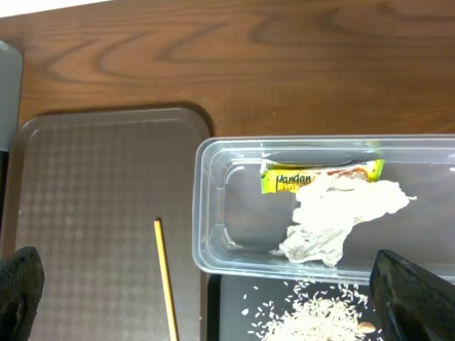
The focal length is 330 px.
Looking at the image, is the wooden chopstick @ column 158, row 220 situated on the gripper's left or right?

Should be left.

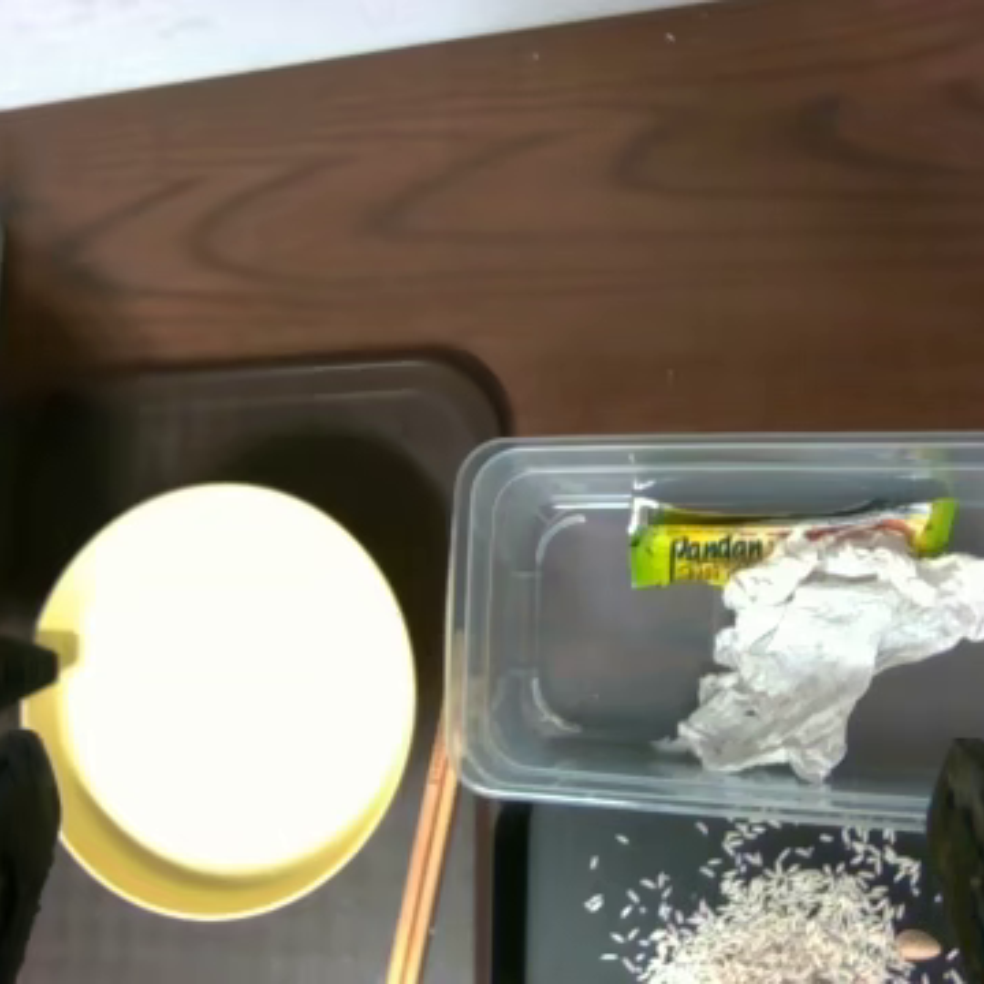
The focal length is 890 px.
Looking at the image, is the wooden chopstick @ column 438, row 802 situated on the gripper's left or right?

Should be left.

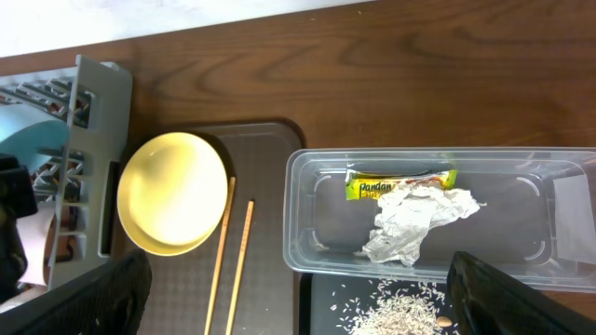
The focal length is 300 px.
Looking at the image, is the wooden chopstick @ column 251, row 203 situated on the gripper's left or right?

Should be left.

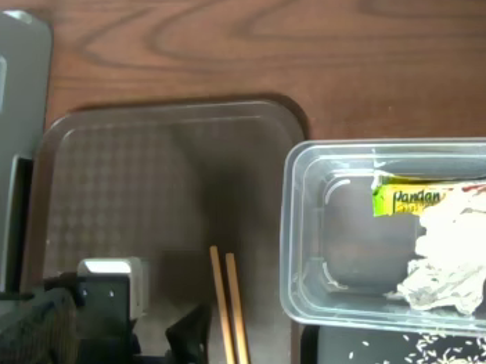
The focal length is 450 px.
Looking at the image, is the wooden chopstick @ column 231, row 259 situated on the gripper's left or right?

Should be left.

